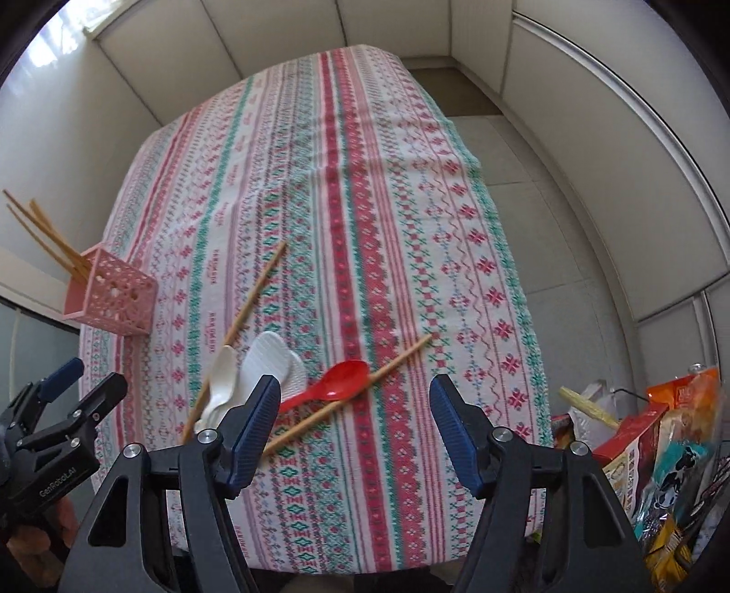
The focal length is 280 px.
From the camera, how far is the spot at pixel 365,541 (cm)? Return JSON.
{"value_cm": 17.4}
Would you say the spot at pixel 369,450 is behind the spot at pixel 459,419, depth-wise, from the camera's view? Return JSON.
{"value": true}
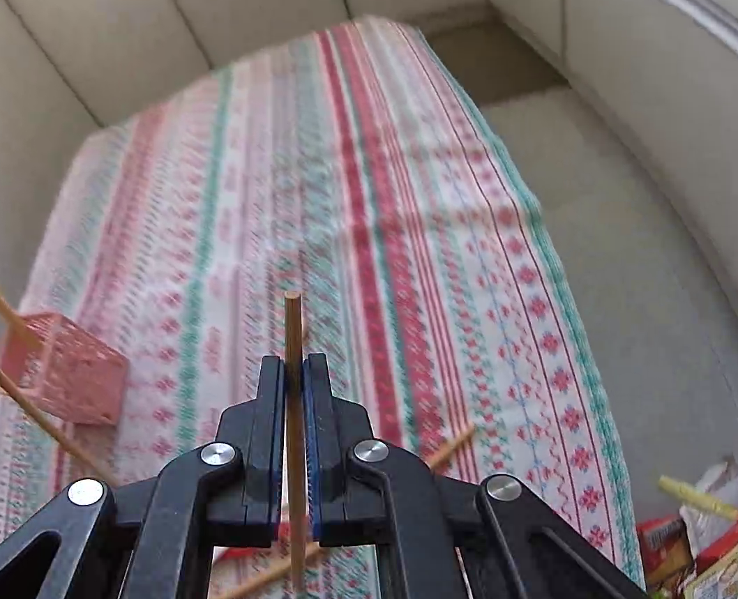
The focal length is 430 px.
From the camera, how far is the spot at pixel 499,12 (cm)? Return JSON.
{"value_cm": 96.6}
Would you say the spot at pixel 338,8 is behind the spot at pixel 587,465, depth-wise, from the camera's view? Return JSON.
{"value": true}
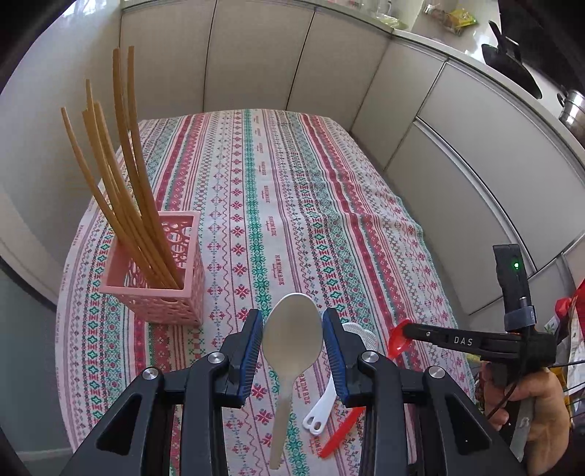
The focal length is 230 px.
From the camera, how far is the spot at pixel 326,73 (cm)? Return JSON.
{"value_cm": 79.7}
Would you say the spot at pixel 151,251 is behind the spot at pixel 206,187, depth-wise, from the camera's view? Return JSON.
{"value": false}
